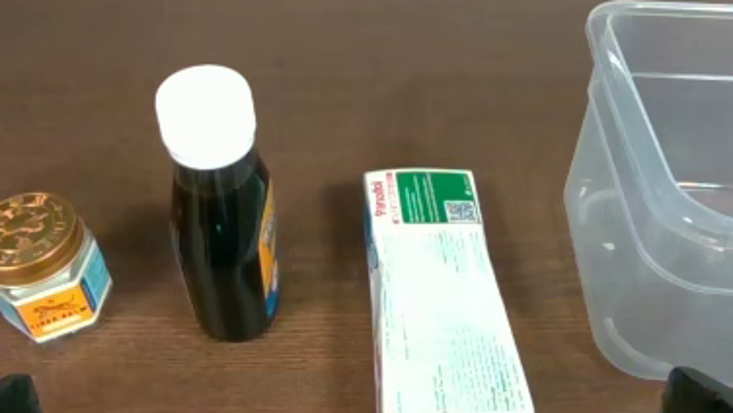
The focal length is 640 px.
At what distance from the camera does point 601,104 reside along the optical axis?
25.6 cm

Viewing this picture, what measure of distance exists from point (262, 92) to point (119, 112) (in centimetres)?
8.4

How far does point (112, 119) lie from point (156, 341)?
0.158m

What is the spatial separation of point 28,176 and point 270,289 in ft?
0.545

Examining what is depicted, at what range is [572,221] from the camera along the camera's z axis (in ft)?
1.015

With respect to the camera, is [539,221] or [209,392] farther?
[539,221]

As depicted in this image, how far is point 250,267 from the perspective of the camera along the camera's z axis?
9.17 inches

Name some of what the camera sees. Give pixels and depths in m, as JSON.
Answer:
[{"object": "white Panadol box", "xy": [443, 308], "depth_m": 0.242}, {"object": "white cap", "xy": [207, 117], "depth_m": 0.192}, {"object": "small gold-lidded jar", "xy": [36, 267], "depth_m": 0.227}]

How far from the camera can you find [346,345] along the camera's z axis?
26.4 centimetres

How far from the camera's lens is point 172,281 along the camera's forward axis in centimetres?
28.4

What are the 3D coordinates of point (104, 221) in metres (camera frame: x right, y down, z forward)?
(-0.129, 0.007, 0.308)

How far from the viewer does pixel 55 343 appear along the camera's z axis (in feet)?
0.855

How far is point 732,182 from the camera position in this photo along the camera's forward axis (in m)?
0.328

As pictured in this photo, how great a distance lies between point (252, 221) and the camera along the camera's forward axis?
221 millimetres

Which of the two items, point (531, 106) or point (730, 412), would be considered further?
point (531, 106)

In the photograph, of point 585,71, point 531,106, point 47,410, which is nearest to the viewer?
point 47,410

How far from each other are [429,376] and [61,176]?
22.3 centimetres

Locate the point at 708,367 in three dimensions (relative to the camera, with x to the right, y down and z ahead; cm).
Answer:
(13.1, 6.1, 24.5)
